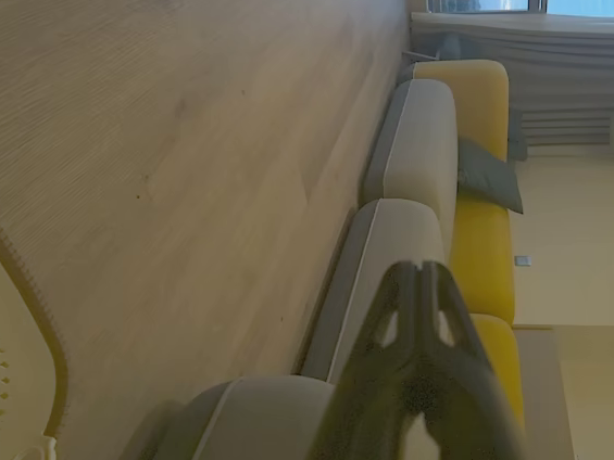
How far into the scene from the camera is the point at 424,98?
2.673m

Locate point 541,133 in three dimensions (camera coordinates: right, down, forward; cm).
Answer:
(175.9, -73.7, 375.6)

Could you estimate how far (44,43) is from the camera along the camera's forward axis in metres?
0.681

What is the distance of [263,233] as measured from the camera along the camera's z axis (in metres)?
1.296

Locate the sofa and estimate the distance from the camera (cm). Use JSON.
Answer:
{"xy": [414, 153], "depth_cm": 222.9}

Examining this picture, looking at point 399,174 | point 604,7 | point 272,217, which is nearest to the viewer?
point 272,217

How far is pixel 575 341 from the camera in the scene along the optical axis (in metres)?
2.548

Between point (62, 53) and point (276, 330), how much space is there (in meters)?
0.822

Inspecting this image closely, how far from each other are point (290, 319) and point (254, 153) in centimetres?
46.6

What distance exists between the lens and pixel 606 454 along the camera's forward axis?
2226 millimetres

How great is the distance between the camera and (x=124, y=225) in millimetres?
825

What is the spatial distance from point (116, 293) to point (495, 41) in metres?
3.396

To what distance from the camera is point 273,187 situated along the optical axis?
1.349 metres

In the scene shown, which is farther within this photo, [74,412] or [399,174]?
[399,174]

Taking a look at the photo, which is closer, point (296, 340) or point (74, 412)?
point (74, 412)

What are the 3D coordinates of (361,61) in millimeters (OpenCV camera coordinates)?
(226, -728, 2267)

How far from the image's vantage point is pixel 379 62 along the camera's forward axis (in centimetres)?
264.7

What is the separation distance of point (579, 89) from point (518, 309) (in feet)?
6.226
